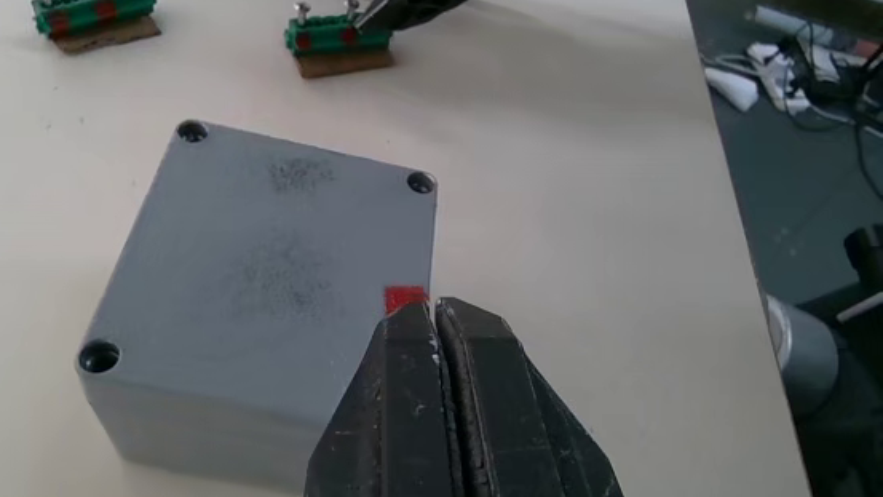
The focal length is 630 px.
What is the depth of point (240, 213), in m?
0.14
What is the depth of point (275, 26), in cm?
27.4
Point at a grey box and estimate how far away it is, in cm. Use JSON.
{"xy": [270, 248], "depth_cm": 14.0}
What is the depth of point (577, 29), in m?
0.32
